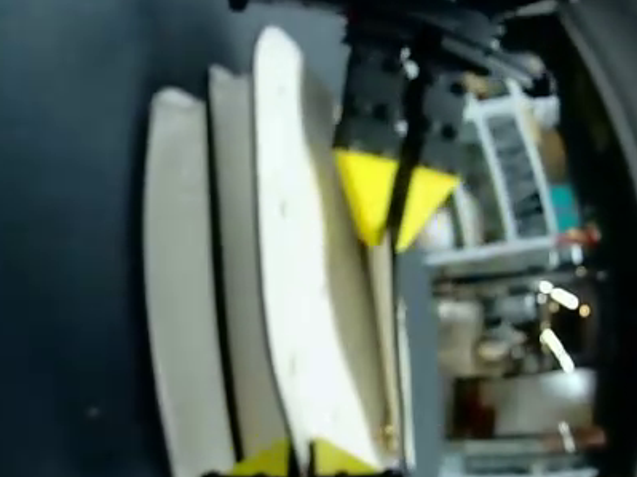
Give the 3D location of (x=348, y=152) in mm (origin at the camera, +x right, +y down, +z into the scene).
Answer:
(12, -34, 131)

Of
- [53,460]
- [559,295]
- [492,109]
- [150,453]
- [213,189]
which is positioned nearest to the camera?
[53,460]

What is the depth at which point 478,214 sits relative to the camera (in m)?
2.776

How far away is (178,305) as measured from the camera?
122 millimetres

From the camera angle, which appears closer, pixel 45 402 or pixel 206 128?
pixel 45 402

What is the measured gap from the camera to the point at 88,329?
8.9 centimetres

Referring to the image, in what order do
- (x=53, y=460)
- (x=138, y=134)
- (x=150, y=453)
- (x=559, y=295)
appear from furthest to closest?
(x=559, y=295) > (x=138, y=134) > (x=150, y=453) > (x=53, y=460)

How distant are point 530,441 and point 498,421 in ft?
2.952

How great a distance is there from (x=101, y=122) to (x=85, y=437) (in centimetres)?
11.6

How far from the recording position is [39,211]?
0.269 ft

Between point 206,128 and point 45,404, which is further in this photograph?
point 206,128

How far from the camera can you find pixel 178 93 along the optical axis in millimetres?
146

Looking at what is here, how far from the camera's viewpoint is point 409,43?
129mm

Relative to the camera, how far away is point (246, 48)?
8.55 inches

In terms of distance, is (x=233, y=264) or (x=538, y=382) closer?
(x=233, y=264)

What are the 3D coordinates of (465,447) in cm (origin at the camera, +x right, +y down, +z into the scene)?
(151.4, 197.8, 267.1)

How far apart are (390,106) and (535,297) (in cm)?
388.6

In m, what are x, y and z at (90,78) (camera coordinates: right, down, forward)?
(-0.090, -0.072, 0.106)

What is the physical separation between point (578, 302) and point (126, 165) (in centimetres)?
405.7

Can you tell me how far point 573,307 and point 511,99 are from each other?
2.248 meters

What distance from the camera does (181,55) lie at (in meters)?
0.157

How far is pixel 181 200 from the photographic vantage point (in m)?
0.134

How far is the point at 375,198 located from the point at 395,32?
74 millimetres
